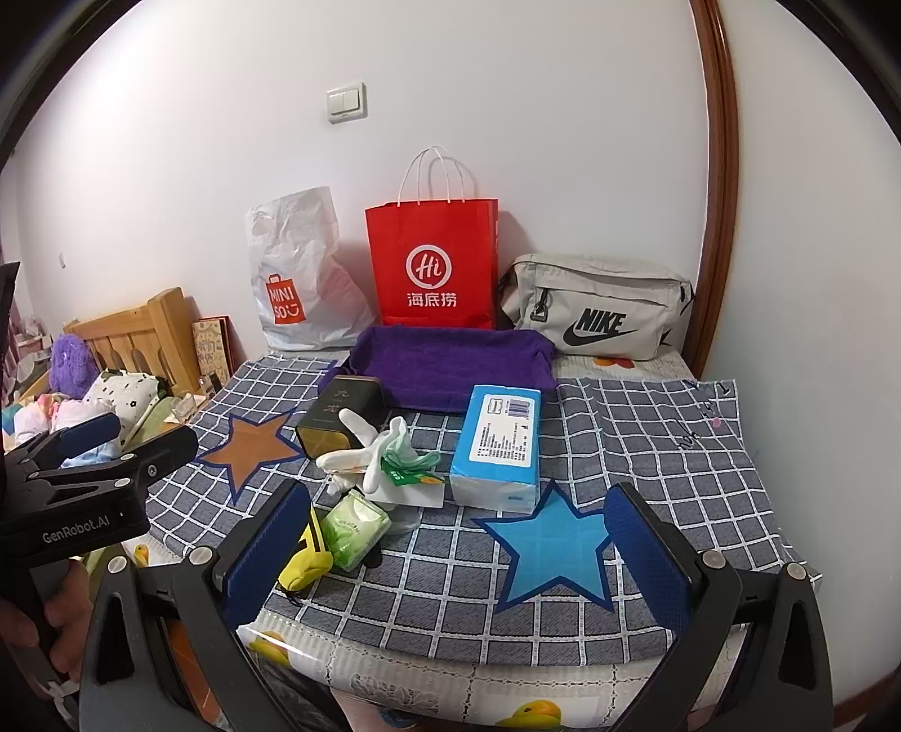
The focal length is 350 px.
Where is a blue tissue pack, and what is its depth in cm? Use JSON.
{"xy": [495, 458], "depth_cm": 35.3}
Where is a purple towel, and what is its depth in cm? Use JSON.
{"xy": [427, 369], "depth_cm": 60.0}
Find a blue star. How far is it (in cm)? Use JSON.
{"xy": [558, 545], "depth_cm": 31.4}
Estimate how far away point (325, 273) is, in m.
0.581
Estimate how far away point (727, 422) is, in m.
0.443
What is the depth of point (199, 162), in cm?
60.5
